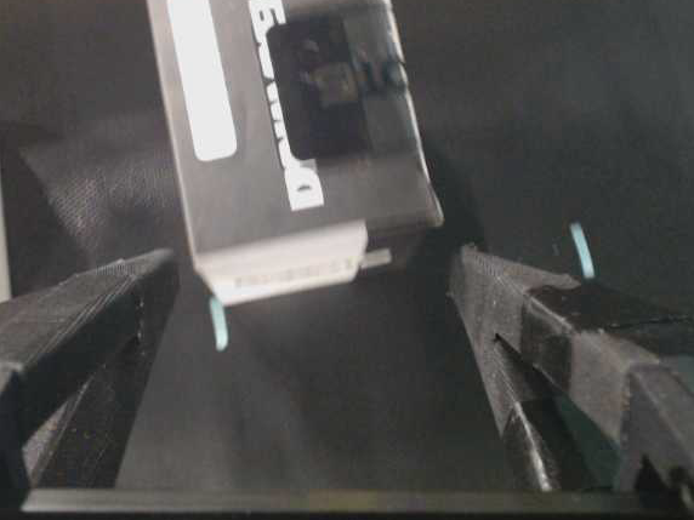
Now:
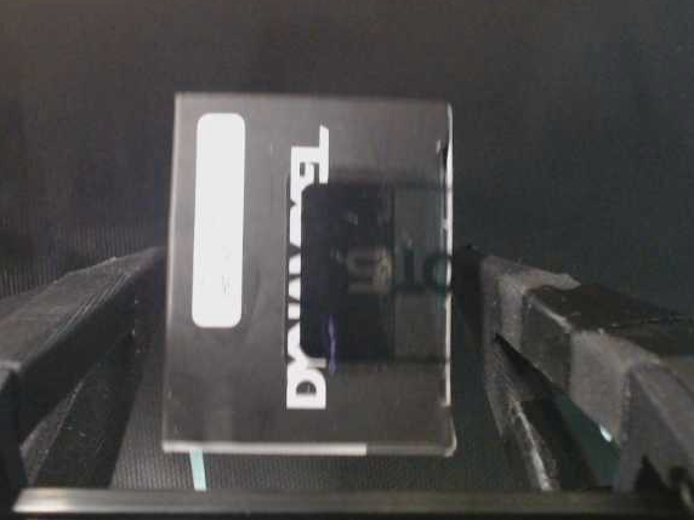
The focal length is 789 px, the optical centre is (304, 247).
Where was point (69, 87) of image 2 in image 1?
[89, 1]
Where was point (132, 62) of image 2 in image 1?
out of view
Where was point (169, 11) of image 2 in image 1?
out of view
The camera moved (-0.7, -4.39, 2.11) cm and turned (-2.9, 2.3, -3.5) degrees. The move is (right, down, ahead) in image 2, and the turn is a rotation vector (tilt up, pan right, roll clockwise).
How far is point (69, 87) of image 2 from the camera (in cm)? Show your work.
In image 1: (89, 1)
Lens distortion: small
Corrected for the turn = (89, 1) rotated by (2.9, -2.3, 3.5) degrees = (68, -61)
Disparity in y = -61 - 87 = -148 px
Pixels from centre = -61 - 247 = -308 px
Depth = (focal length * move down - pixels from centre * move ahead) / disparity = (789 * (-4.39) - (-308) * 2.11) / (-148) = (-3463.71 - (-649.88)) / (-148) = -2813.83 / (-148) = 19.0 cm
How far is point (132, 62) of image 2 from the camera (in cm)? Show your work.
In image 1: out of view, so can't triangulate
Depth by eye ~ 19.0 cm
